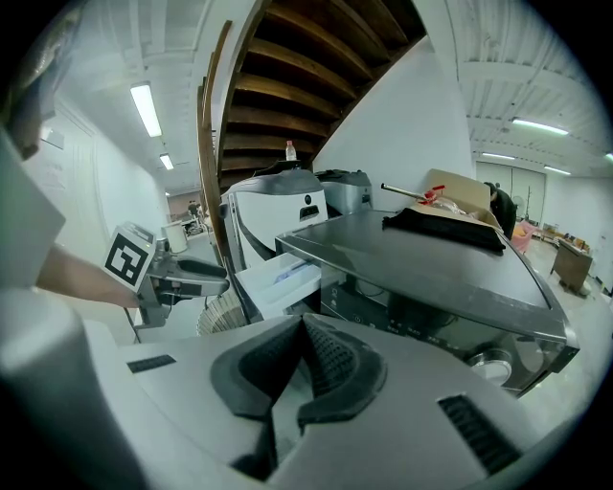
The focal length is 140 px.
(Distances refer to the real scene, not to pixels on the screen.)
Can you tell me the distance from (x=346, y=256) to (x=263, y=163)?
1.732 metres

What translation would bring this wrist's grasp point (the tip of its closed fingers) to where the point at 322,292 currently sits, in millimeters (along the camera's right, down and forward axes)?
(37, 39, 158)

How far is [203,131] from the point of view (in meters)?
1.040

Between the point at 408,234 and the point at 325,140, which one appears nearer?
the point at 408,234

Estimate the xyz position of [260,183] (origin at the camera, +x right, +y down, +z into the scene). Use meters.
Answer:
(-0.220, -0.287, 0.639)

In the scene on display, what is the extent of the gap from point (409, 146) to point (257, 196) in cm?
141.4

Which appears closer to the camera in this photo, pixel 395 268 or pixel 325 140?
pixel 395 268

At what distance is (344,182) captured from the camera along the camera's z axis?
108.9cm

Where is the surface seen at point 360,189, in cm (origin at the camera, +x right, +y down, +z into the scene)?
(45.2, -45.8, 112.5)

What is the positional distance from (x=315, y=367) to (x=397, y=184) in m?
1.616

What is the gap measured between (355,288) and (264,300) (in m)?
0.152

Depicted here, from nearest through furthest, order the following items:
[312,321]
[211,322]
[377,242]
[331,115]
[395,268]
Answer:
1. [312,321]
2. [395,268]
3. [377,242]
4. [211,322]
5. [331,115]

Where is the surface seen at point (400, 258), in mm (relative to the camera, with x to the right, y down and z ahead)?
(159, 26, 219)

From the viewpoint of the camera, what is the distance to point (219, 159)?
1134 mm

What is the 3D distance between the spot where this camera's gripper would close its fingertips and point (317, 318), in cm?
1.7

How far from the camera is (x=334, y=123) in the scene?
1.370 metres

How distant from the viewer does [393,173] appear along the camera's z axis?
123.0 centimetres

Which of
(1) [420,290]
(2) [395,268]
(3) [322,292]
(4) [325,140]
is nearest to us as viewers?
(1) [420,290]

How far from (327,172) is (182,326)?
206.4 cm

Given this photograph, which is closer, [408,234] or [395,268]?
[395,268]

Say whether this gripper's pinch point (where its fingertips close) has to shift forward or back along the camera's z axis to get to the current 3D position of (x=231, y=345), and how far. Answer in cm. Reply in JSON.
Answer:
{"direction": "back", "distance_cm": 4.5}

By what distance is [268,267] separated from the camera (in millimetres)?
350

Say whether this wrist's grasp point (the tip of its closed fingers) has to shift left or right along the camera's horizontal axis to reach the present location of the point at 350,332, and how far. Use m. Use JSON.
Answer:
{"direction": "right", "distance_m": 0.033}

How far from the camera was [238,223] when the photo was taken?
77.1cm

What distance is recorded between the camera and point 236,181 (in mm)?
1548

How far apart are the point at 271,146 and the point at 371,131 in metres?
1.046

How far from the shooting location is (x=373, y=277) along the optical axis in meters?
0.184
